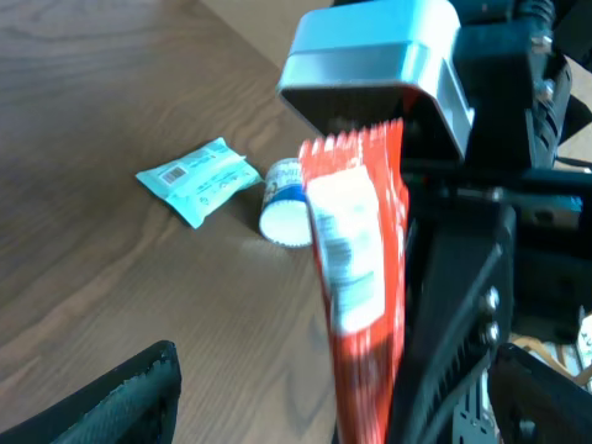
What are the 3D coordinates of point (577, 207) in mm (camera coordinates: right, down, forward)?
(88, -4, 116)

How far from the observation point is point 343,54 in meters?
0.094

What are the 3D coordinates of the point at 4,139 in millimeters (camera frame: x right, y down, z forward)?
(-268, -76, 398)

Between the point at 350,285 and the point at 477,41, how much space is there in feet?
0.217

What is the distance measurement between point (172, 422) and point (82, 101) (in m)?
0.470

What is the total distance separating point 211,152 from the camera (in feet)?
1.663

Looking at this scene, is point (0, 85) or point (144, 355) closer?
point (144, 355)

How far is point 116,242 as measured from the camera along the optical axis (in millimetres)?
397

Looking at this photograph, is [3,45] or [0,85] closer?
[0,85]

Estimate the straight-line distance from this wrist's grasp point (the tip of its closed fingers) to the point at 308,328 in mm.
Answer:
376

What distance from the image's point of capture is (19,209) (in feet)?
1.203

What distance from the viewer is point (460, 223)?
12.4 centimetres

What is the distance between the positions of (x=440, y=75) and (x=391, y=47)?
0.013m

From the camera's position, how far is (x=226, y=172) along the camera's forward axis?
493 millimetres

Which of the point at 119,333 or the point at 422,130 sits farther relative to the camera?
the point at 119,333

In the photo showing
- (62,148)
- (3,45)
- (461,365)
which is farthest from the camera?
(3,45)

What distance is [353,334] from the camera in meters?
0.095

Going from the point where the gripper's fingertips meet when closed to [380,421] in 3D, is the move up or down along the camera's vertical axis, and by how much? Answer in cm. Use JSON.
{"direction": "down", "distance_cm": 2.1}

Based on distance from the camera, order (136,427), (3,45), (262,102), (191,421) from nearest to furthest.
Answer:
(136,427), (191,421), (3,45), (262,102)

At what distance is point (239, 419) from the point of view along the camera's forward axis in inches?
14.14

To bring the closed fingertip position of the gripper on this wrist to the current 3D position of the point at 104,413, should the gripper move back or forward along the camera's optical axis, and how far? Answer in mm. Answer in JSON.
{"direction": "back", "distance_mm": 24}

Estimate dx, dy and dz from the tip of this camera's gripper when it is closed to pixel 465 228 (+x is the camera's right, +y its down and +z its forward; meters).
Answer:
(0.045, -0.032, 0.028)

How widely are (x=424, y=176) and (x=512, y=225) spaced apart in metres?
0.035

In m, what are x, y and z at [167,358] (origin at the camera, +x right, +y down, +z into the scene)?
(-0.028, 0.030, 0.092)

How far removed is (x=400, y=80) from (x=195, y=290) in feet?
1.190

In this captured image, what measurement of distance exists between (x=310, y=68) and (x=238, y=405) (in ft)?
1.115

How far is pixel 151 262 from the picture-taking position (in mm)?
404
